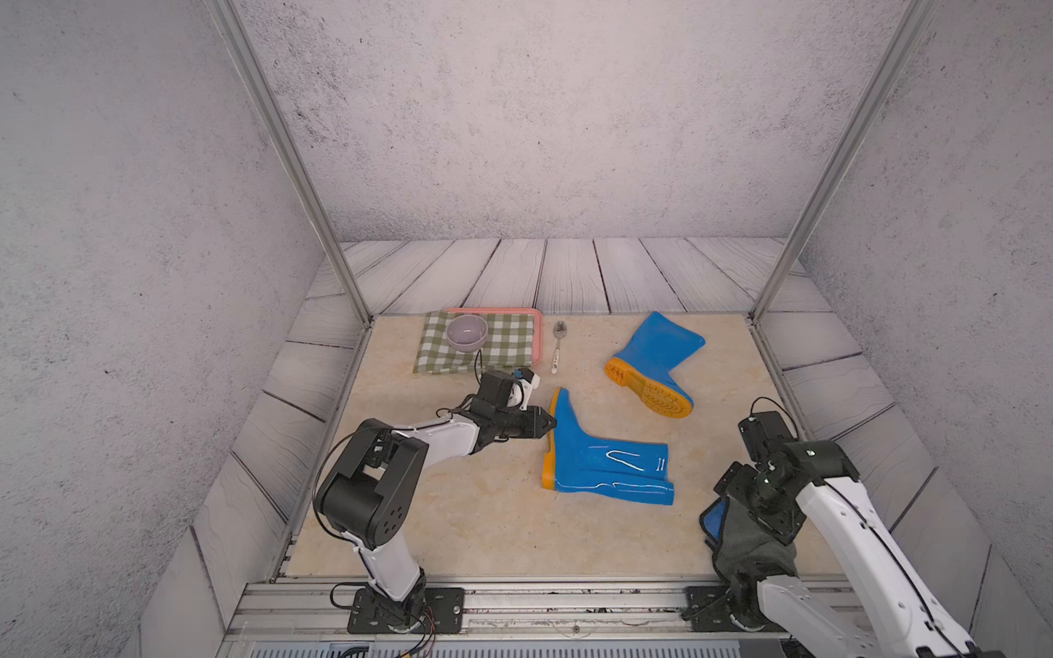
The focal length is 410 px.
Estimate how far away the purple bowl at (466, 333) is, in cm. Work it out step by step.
Endpoints: (445, 333), (487, 333)
Physical size ≈ 11.4 cm
Apparent size = 487 − 445 = 42 px
Depth = focal length × physical size / apparent size = 410 × 11.4 / 42 = 111.3 cm
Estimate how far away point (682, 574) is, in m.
0.796
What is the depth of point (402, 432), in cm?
53.8
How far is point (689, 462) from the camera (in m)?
0.936
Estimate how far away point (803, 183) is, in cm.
96.0
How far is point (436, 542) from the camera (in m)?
0.824
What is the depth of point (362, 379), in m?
1.096
